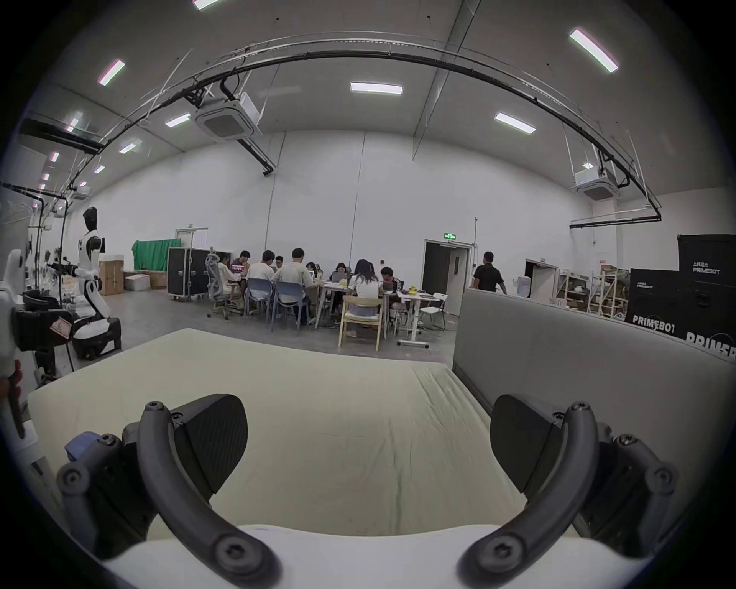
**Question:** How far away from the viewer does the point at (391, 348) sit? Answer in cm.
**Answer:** The point at (391, 348) sits about 310.3 cm away.

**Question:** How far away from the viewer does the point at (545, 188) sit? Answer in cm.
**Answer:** The point at (545, 188) sits about 581.1 cm away.

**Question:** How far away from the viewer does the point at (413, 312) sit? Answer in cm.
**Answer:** The point at (413, 312) sits about 412.8 cm away.

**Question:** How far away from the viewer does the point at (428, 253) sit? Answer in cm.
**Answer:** The point at (428, 253) sits about 654.6 cm away.

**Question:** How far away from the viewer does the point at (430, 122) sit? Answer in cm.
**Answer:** The point at (430, 122) sits about 479.7 cm away.

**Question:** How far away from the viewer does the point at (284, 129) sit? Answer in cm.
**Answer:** The point at (284, 129) sits about 539.7 cm away.

